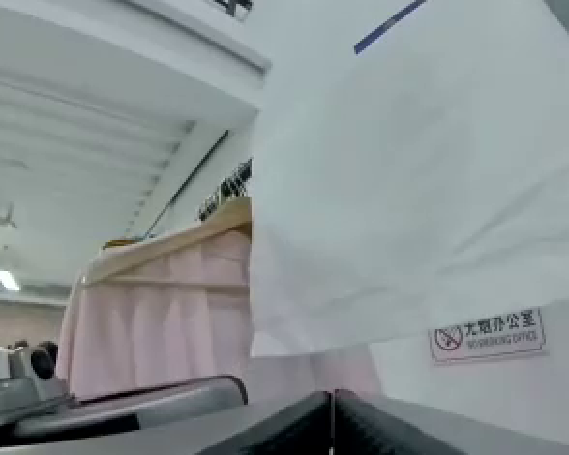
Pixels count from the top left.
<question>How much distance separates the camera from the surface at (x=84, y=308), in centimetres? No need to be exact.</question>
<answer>30 cm or so.</answer>
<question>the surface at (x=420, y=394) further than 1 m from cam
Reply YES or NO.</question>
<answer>NO.</answer>
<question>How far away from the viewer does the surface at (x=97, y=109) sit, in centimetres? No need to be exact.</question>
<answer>Looks like 166 cm.</answer>
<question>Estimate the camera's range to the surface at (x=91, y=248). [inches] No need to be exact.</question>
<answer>Roughly 149 in from the viewpoint.</answer>
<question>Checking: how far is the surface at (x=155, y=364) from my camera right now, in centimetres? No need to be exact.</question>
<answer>Roughly 32 cm.</answer>
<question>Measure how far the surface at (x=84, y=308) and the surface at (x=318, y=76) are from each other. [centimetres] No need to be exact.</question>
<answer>Best guess: 110 cm.</answer>
